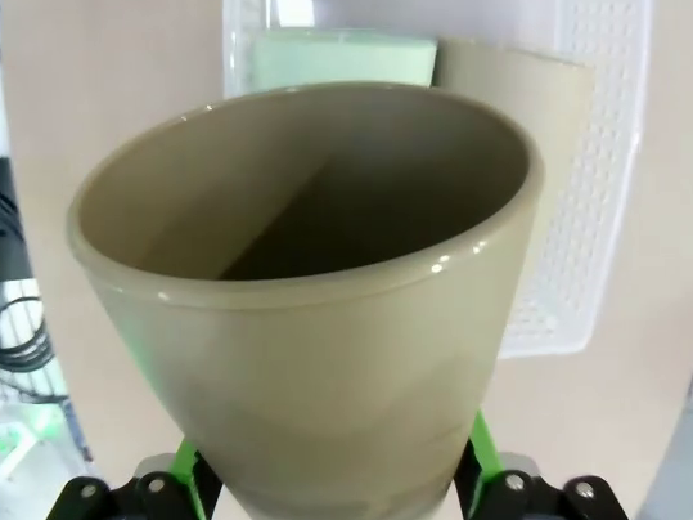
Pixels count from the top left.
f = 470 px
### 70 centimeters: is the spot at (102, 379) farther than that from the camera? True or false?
False

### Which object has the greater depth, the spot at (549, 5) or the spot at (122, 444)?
spot at (122, 444)

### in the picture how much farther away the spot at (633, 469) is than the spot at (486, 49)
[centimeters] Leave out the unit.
23.3

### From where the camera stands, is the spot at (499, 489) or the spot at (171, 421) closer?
spot at (499, 489)

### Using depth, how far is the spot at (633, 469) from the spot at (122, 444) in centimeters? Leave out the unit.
52.0

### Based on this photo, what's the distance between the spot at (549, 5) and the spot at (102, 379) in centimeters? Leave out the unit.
42.8

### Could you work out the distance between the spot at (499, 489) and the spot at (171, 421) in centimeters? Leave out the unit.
31.8

